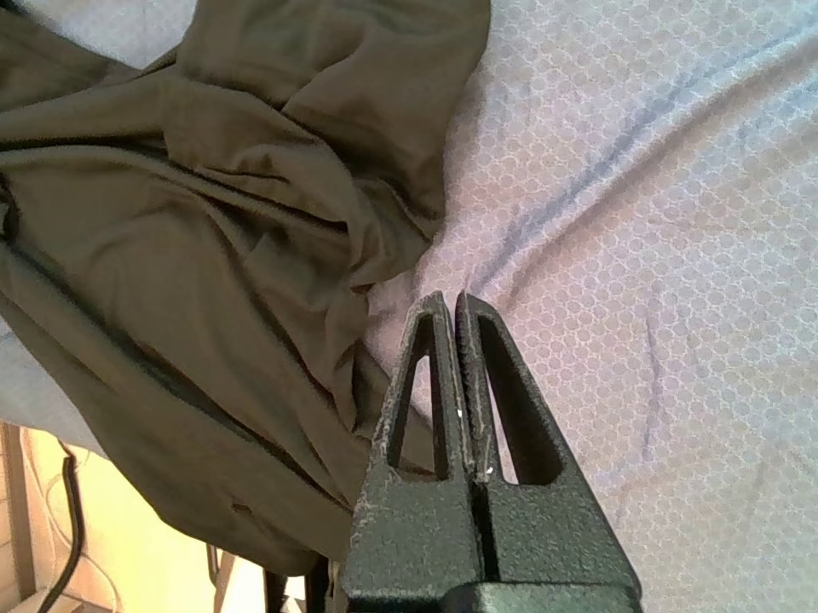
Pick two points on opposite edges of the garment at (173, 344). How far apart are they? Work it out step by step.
Real size: about 32.6 cm
Opposite edges: (173, 50), (173, 524)
Size in pixels = 524 - 50 = 474 px
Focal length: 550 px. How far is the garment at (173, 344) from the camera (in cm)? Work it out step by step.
Depth = focal length * real size / size in pixels = 550 * 32.6 / 474 = 37.8 cm
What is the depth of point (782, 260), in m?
0.238
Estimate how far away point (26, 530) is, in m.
1.848
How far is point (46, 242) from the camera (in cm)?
38.0
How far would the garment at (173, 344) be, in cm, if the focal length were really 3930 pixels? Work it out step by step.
Depth = focal length * real size / size in pixels = 3930 * 32.6 / 474 = 270.3 cm
